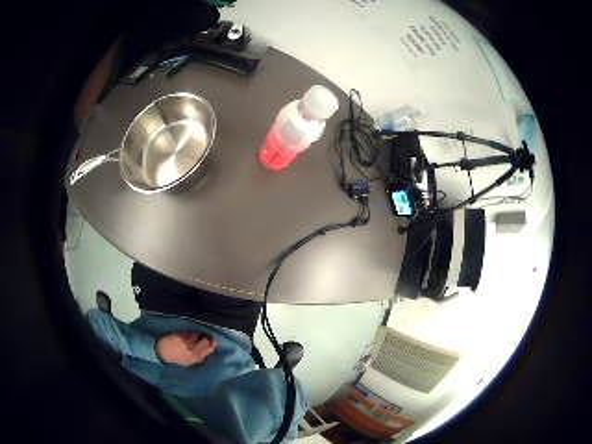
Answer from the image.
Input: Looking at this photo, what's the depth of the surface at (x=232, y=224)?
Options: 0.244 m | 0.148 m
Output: 0.244 m
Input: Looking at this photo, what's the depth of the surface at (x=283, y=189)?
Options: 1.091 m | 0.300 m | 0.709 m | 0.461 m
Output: 0.300 m
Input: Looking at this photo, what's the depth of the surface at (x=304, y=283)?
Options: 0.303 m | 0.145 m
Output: 0.303 m
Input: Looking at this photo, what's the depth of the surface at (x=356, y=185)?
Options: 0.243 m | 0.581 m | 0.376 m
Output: 0.376 m
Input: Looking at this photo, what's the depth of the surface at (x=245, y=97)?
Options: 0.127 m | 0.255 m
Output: 0.255 m
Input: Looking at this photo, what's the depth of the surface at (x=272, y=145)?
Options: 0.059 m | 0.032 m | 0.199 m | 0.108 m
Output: 0.199 m
